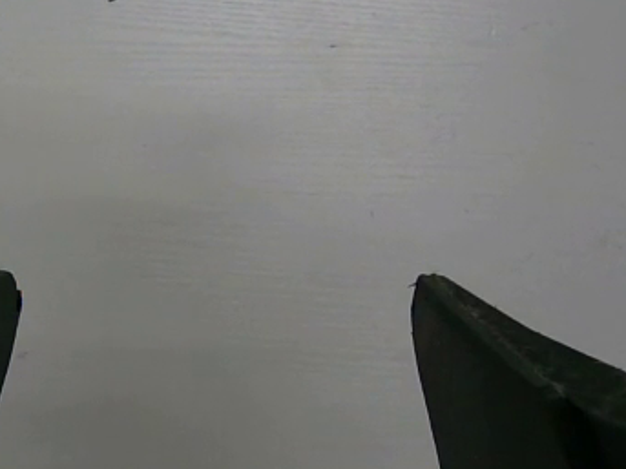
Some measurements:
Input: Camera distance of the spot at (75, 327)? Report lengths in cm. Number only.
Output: 34.8
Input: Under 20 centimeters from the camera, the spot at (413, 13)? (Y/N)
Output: N
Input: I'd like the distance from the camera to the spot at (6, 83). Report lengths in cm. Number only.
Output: 33.0
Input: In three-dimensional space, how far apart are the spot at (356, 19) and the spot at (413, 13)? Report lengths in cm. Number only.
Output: 2.8
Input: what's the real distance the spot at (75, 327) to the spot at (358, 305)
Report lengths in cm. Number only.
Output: 14.2
